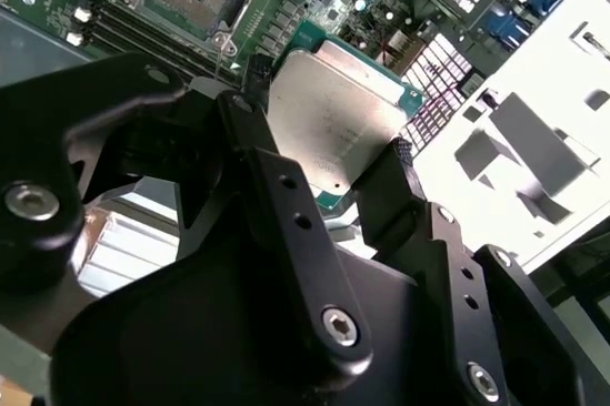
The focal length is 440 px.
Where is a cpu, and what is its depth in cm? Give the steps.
Position in the image: (332, 115)
Endpoints: (272, 78), (380, 152)
Size in the image = √((380 - 272)² + (152 - 78)²) = 131 px
Actual size ≈ 4.5 cm
Depth = focal length × actual size / size in the image = 440 × 4.5 / 131 = 15.1 cm
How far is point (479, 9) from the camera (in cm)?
24.6
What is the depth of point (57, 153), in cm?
7.3
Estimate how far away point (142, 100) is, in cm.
9.7
